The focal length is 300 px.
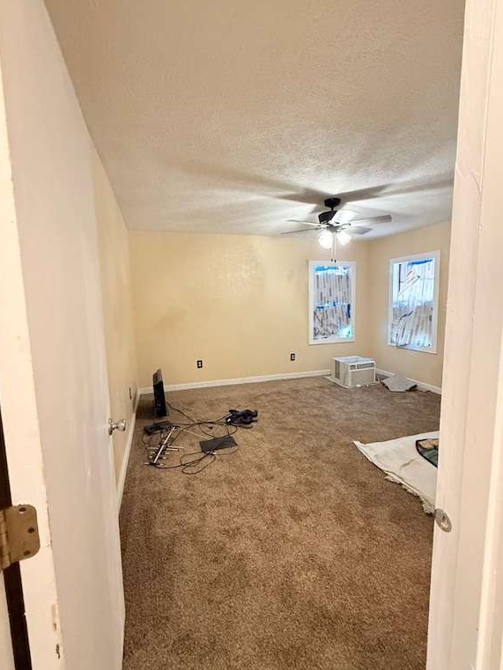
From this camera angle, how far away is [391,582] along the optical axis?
4.87ft

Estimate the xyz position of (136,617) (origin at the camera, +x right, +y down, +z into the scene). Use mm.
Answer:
(-508, 1243, 1326)

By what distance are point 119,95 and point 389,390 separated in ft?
14.3

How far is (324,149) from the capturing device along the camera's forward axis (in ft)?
6.46

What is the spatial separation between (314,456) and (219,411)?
4.59 ft

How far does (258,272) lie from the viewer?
15.4 ft

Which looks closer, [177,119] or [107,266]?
[177,119]

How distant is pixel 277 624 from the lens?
1.29 m

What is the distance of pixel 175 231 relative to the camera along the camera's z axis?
4215mm

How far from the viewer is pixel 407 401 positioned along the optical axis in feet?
12.8

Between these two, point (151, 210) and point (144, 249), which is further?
point (144, 249)

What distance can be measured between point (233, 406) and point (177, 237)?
98.8 inches

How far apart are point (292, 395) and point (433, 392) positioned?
1.98 metres

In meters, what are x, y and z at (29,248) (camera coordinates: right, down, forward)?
(-0.37, -0.14, 0.49)

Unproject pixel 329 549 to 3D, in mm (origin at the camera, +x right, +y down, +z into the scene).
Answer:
(434, 1189, 1668)

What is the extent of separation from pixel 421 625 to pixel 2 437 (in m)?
1.76

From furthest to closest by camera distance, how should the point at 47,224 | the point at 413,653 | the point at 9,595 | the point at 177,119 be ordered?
the point at 177,119 → the point at 413,653 → the point at 47,224 → the point at 9,595

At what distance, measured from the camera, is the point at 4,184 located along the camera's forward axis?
0.41 metres

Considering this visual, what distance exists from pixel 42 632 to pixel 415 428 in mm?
3395

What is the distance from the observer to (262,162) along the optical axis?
6.99 feet

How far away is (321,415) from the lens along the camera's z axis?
3.47 metres

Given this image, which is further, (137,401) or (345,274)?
(345,274)

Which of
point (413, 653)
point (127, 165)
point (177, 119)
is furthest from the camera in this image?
point (127, 165)
